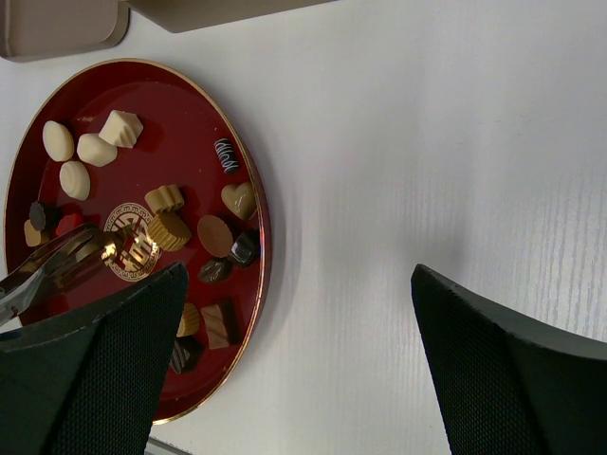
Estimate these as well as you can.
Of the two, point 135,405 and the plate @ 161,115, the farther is the plate @ 161,115.
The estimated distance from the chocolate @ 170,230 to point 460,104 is 22 cm.
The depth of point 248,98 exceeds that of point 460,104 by 6 cm.
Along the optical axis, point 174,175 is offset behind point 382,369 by 6 cm.
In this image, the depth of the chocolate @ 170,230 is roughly 28 cm.
